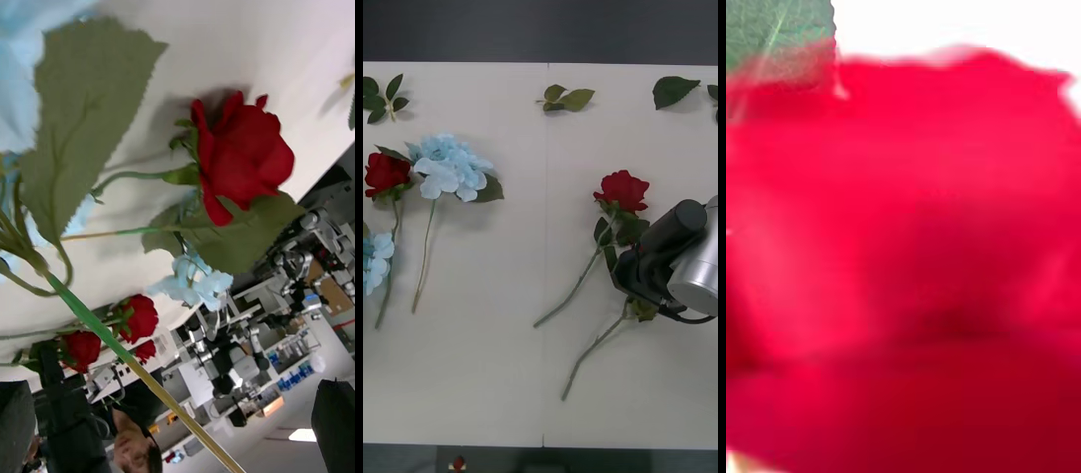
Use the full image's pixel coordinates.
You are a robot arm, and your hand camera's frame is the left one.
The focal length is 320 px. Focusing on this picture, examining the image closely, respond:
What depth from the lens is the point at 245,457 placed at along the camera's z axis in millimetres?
5480

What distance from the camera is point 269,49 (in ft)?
0.696

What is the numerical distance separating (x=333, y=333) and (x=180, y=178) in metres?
7.633

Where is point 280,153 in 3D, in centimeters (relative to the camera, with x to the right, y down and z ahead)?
(7.1, -5.7, 21.6)

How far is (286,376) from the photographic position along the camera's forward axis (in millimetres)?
6189

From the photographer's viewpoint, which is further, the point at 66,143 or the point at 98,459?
the point at 98,459

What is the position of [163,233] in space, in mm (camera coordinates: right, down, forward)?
(-15, -3, 346)

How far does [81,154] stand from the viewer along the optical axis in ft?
0.507

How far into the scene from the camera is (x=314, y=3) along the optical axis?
196 mm

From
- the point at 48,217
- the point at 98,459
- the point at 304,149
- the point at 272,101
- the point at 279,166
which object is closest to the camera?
the point at 48,217

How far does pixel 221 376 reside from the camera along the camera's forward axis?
94.18 inches

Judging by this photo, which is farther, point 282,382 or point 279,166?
point 282,382

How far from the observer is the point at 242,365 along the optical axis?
2413 millimetres

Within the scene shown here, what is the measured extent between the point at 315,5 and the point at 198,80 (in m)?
0.087

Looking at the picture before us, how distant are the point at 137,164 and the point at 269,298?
633.1 centimetres

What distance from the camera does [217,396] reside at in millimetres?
2409

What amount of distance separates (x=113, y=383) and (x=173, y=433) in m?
5.126
